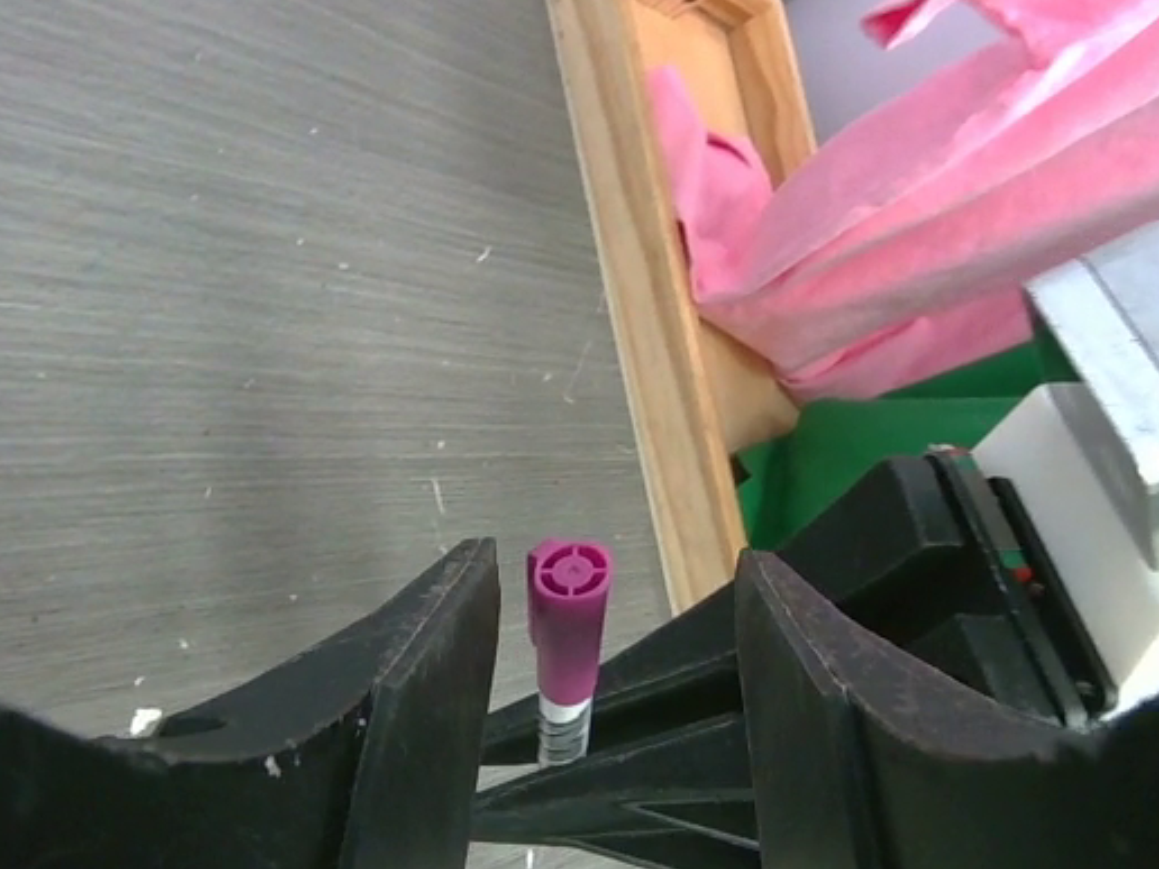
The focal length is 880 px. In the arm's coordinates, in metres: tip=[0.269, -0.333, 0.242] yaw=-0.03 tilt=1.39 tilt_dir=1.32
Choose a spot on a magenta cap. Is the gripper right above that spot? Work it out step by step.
Magenta cap: at (569, 573)
Where the gripper would land: (93, 687)
Gap right in the picture ≈ -0.016 m, after correcting for the viewing angle (in raw pixels, the point is right of the landing spot)
Gap up in the picture ≈ -0.005 m, after correcting for the viewing angle (in raw pixels, the point is above the landing spot)
Picture right, in the arm's axes = (cos(yaw), sin(yaw)) = (cos(-0.03), sin(-0.03)) = (1.000, -0.030)
Picture up, in the arm's axes = (-sin(yaw), cos(yaw)) = (0.030, 1.000)
Move = gap right * picture right + gap up * picture up = -0.016 * (1.000, -0.030) + (-0.005) * (0.030, 1.000) = (-0.016, -0.005) m
Target = tip + move = (0.269, -0.333) + (-0.016, -0.005) = (0.253, -0.338) m
Length of the move = sqrt((-0.016)^2 + (-0.005)^2) = 0.017 m
Lined up (within 0.02 m)? 0.017 < 0.02, so yes
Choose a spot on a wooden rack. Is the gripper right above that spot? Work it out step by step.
Wooden rack: at (713, 405)
Where the gripper would land: (93, 687)
Gap right in the picture ≈ 0.265 m
Gap up in the picture ≈ 0.183 m
Picture right, in the arm's axes = (cos(yaw), sin(yaw)) = (cos(-0.03), sin(-0.03)) = (1.000, -0.030)
Picture up, in the arm's axes = (-sin(yaw), cos(yaw)) = (0.030, 1.000)
Move = gap right * picture right + gap up * picture up = 0.265 * (1.000, -0.030) + 0.183 * (0.030, 1.000) = (0.270, 0.175) m
Target = tip + move = (0.269, -0.333) + (0.270, 0.175) = (0.539, -0.158) m
Length of the move = sqrt(0.270^2 + 0.175^2) = 0.322 m
Lined up (within 0.02 m)? 0.322 >= 0.02, so no
